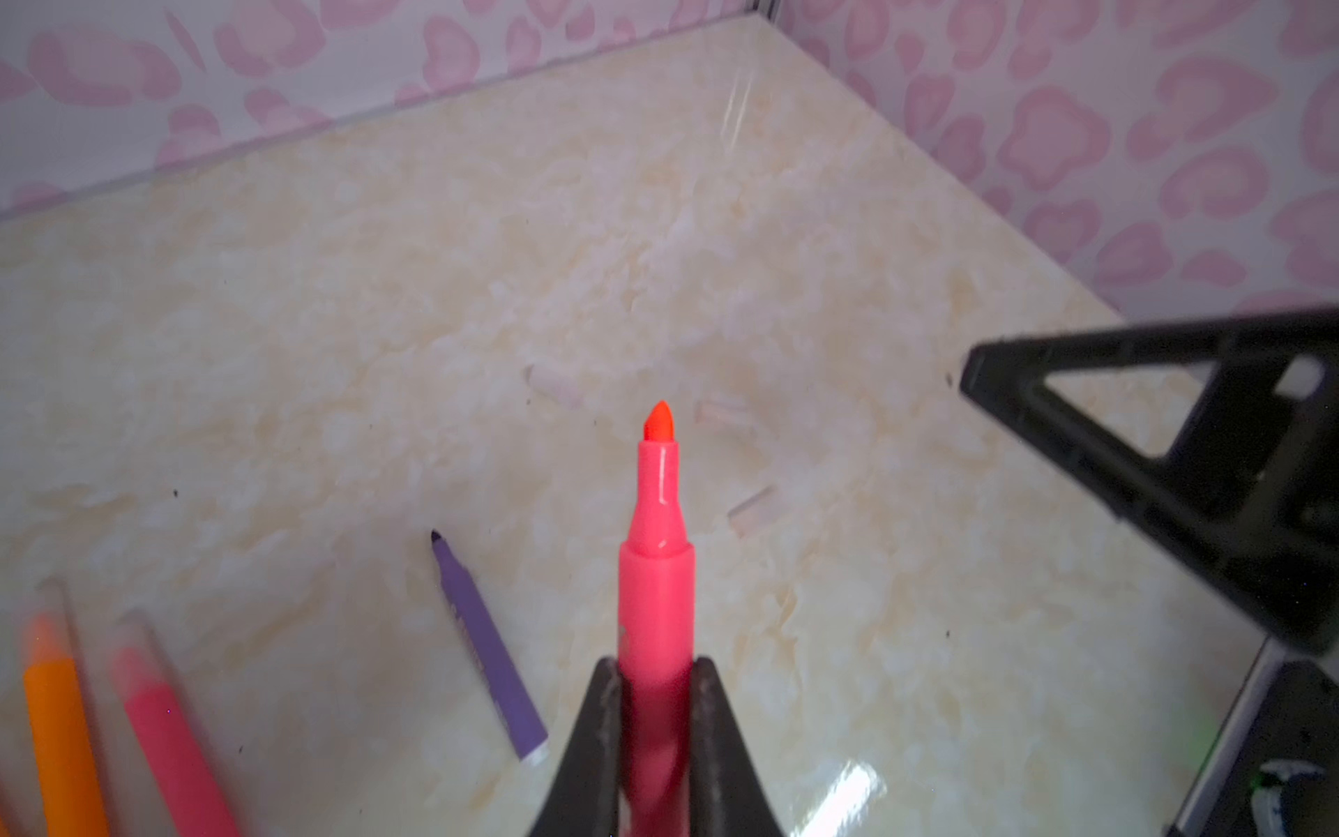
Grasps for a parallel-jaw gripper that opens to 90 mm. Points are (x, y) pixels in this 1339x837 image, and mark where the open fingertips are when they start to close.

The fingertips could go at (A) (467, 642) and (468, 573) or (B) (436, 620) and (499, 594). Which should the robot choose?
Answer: B

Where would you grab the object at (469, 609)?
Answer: [[450, 662], [516, 615]]

